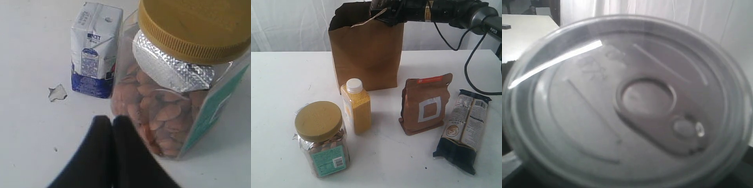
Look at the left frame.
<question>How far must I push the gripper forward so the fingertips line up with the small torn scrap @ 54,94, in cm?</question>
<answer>24.0 cm.</answer>
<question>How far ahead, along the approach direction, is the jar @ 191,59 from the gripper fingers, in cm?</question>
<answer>That'd be 12.6 cm.</answer>
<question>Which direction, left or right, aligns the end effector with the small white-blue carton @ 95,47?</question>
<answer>Left for the small white-blue carton @ 95,47.</answer>
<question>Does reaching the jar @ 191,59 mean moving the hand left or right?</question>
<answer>That's right.</answer>
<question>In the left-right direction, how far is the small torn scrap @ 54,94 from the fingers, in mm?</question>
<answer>Roughly 61 mm to the left.</answer>
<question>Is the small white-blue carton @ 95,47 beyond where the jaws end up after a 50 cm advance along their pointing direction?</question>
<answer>Nope.</answer>
